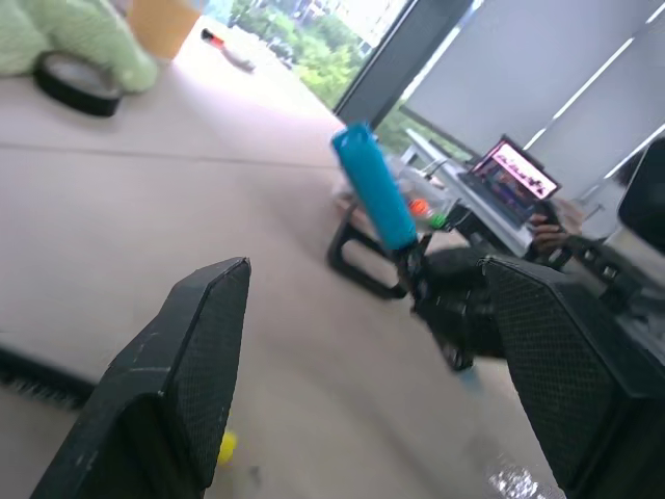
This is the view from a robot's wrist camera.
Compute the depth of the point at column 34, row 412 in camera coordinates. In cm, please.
12.5
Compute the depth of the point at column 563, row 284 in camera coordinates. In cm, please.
7.6
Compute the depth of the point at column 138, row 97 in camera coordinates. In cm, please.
32.7
